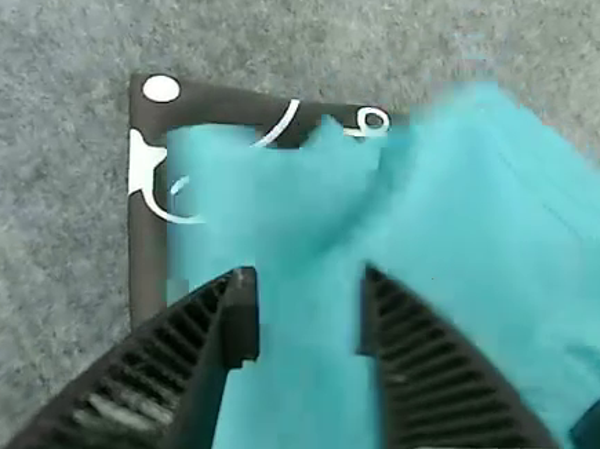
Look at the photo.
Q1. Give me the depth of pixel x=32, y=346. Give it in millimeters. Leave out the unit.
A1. 195

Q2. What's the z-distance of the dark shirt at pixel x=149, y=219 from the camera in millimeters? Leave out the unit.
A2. 188

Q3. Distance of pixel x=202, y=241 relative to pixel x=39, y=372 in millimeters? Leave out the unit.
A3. 67

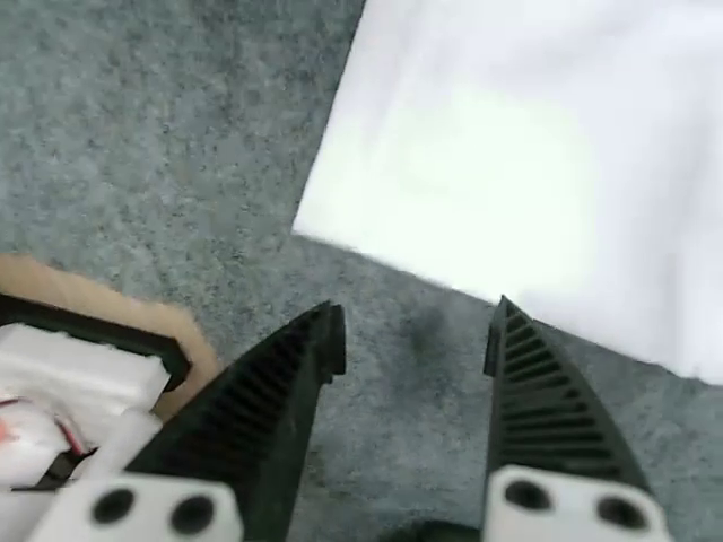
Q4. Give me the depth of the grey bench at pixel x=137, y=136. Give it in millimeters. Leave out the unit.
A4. 132

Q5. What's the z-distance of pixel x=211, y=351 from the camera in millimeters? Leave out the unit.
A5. 167

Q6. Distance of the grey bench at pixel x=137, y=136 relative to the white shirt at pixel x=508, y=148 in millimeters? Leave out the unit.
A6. 94

